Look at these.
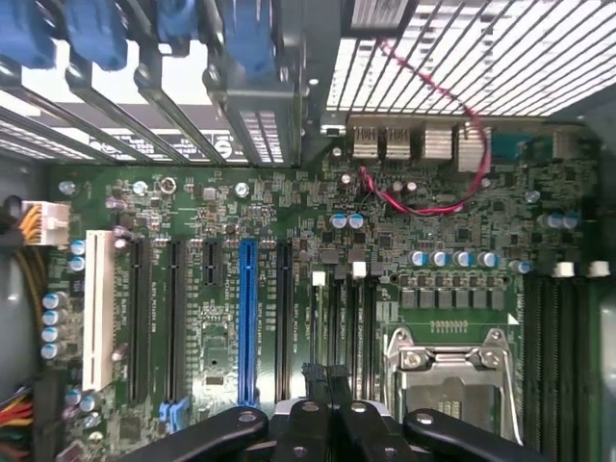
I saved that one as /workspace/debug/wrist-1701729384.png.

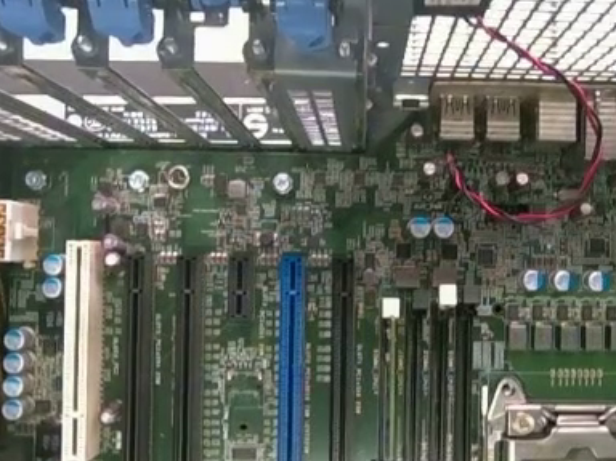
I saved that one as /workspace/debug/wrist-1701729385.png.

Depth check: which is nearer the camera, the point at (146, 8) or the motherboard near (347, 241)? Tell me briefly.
That would be the point at (146, 8).
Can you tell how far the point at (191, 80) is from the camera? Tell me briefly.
I'd estimate 6.6in.
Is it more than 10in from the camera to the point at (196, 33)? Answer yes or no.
no
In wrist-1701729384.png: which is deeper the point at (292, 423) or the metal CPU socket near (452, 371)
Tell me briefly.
Probably the metal CPU socket near (452, 371).
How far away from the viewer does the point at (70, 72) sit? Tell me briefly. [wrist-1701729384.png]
It's 4.3in away.
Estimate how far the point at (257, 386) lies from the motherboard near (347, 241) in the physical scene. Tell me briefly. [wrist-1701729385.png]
About 2.7in.
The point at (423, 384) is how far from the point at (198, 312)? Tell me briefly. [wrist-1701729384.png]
About 5.3in apart.
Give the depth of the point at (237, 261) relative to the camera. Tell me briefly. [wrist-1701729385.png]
It's about 10.0in away.
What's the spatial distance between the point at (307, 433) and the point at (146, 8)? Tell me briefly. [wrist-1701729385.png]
roughly 6.9in
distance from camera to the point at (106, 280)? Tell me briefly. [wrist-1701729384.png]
8.2in or so.
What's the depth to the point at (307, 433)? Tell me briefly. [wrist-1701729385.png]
The depth is 10.1in.
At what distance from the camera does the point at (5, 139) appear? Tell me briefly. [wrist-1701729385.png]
It's about 10.2in away.
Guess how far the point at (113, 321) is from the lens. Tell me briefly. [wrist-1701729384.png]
8.5in, roughly.
